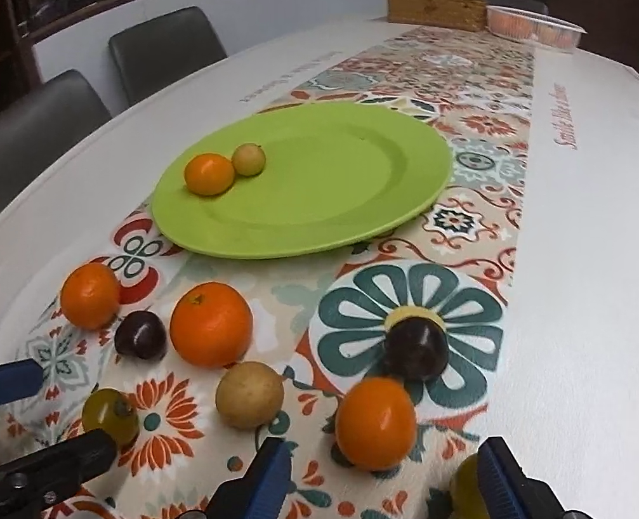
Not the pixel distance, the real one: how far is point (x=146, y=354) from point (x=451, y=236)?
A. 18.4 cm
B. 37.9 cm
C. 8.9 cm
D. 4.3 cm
A. 18.4 cm
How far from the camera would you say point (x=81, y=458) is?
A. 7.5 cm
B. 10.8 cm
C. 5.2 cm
B. 10.8 cm
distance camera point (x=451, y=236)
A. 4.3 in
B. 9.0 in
B. 9.0 in
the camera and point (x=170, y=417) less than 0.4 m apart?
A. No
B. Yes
B. Yes
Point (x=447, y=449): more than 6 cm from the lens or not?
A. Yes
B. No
A. Yes
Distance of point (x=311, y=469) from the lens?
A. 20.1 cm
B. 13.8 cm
B. 13.8 cm
